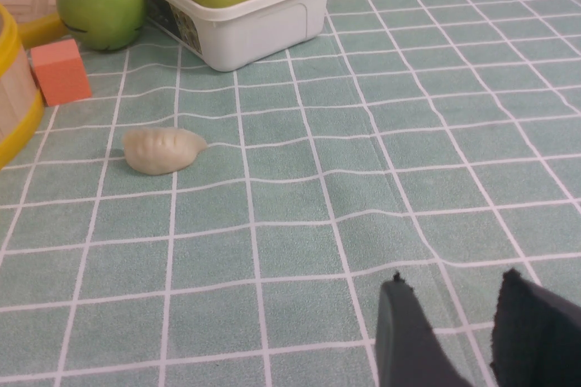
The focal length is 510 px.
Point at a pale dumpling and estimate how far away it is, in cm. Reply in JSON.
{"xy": [162, 148], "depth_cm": 32.8}
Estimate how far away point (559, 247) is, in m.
0.28
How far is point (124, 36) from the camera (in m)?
0.44
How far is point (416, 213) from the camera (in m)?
0.30
